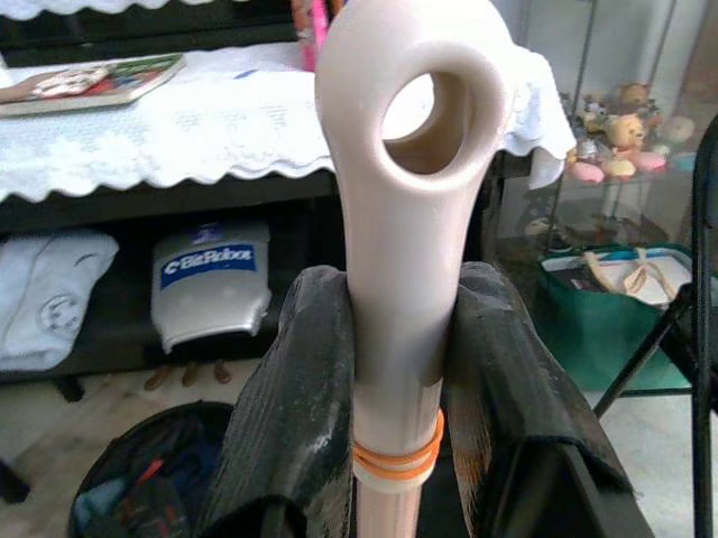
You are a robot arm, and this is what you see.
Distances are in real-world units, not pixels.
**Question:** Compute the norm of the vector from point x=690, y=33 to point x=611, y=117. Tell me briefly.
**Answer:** As the crow flies, point x=690, y=33 to point x=611, y=117 is 24.1 cm.

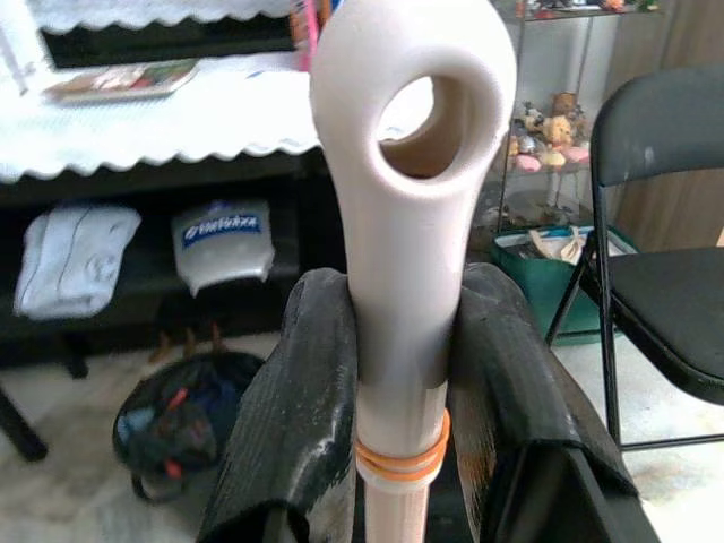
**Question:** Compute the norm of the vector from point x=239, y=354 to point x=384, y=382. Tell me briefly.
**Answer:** As the crow flies, point x=239, y=354 to point x=384, y=382 is 82.2 cm.

